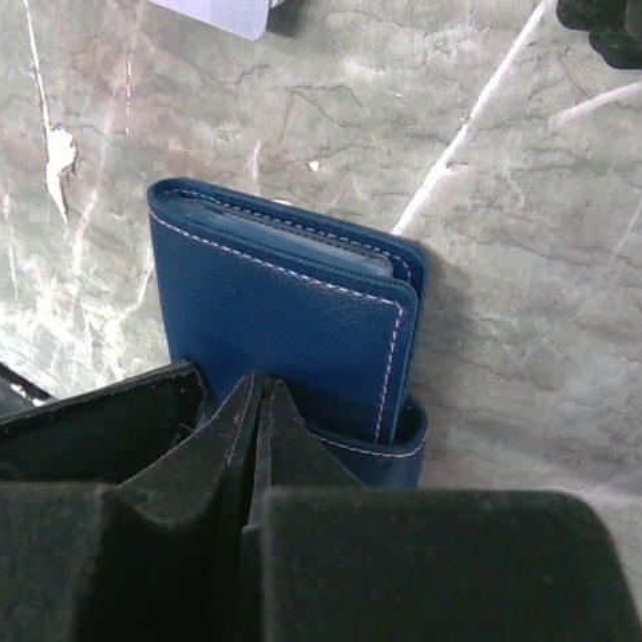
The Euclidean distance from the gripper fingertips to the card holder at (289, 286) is 31 millimeters.
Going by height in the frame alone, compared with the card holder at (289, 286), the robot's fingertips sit lower.
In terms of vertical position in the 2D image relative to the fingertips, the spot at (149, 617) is further down.
